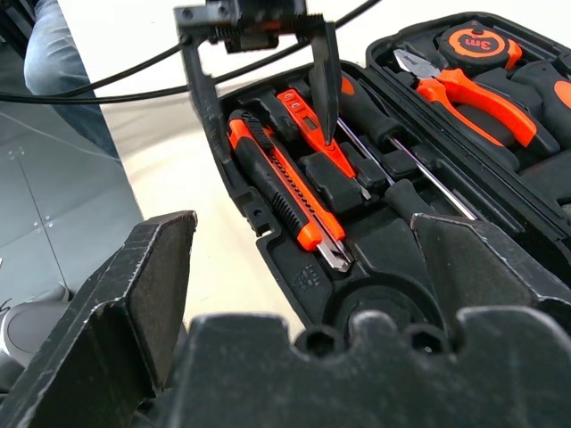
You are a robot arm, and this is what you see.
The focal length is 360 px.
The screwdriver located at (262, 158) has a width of 1 in.
